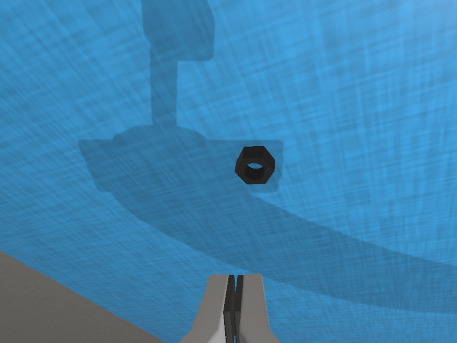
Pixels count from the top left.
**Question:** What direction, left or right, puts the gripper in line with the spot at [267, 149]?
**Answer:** right

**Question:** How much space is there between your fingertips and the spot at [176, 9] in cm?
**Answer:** 18.0 centimeters

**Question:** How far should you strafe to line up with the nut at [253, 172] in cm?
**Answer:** right: 0.3 centimeters

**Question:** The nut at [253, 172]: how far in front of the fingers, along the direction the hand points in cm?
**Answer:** 17.4 centimeters

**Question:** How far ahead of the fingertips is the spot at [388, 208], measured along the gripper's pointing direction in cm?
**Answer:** 19.3 centimeters

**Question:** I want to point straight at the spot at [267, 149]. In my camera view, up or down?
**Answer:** up

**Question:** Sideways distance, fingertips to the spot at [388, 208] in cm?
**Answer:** right: 15.0 centimeters

